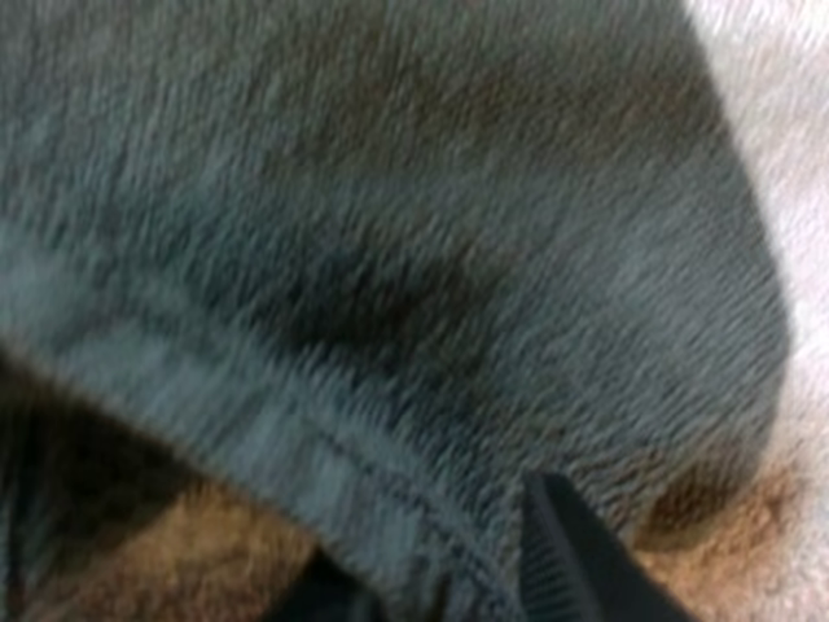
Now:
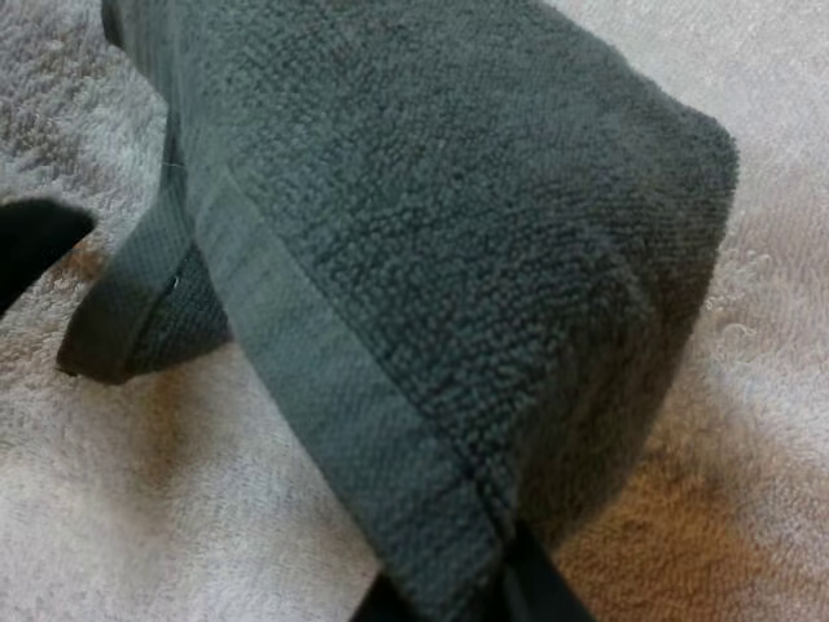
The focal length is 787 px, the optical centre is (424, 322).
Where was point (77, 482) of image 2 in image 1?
out of view
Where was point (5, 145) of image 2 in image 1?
out of view
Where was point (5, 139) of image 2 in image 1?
out of view
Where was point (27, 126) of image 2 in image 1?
out of view
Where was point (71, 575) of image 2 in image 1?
out of view
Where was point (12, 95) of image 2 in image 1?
out of view
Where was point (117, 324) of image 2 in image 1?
out of view
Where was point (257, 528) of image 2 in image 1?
out of view
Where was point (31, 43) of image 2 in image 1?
out of view
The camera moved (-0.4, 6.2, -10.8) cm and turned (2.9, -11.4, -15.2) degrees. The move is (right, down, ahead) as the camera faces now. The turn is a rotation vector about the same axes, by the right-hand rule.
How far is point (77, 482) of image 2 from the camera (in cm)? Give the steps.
Same point in image 1: out of view, so can't triangulate
Depth by eye: about 25.6 cm
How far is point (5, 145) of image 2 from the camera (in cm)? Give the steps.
Same point in image 1: out of view, so can't triangulate
Depth by eye: about 26.1 cm
